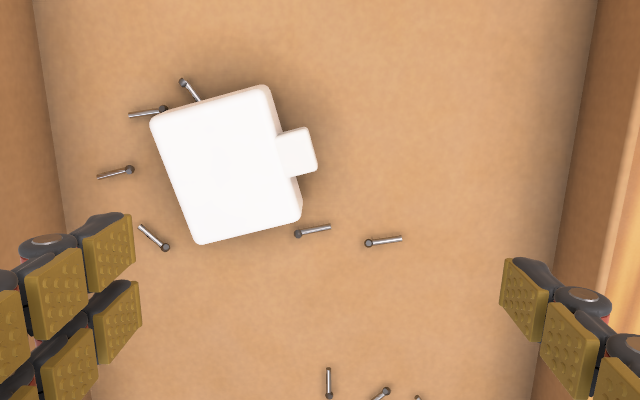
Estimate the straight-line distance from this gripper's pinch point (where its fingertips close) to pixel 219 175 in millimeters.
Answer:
159

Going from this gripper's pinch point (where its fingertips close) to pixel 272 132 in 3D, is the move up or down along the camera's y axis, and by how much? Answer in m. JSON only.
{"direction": "up", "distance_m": 0.071}

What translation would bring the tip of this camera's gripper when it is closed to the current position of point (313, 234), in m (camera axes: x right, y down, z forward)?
(-0.004, 0.000, 0.191)

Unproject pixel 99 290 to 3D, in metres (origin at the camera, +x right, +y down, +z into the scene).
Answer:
(-0.068, 0.028, 0.141)

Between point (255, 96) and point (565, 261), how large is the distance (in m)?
0.257

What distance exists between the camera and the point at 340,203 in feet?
1.148

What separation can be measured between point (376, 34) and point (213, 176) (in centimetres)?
14.9

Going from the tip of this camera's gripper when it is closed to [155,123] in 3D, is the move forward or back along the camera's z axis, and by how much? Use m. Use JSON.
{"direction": "forward", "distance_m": 0.127}

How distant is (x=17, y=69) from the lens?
300 millimetres

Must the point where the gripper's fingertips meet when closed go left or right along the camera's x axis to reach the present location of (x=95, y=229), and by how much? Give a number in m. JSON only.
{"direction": "left", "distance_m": 0.070}

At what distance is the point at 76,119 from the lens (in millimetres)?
336

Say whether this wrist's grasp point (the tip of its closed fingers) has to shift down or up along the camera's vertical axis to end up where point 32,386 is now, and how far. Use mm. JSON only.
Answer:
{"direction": "down", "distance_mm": 19}

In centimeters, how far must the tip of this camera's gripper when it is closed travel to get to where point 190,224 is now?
17.5

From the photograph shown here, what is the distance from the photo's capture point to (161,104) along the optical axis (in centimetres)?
33.2

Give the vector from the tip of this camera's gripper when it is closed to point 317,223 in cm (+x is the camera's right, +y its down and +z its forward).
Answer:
(-0.1, -0.9, 18.8)

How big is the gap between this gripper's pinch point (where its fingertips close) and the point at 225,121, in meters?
0.159

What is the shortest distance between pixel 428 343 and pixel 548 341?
0.265 m

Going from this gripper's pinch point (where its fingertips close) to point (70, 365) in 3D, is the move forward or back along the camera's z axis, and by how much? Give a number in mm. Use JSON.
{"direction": "back", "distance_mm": 41}

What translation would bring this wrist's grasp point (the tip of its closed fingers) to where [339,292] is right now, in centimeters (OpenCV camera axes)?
(1.7, 4.8, 20.4)

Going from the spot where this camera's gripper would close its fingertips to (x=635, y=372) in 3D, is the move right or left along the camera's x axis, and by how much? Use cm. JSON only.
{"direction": "right", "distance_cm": 7.1}
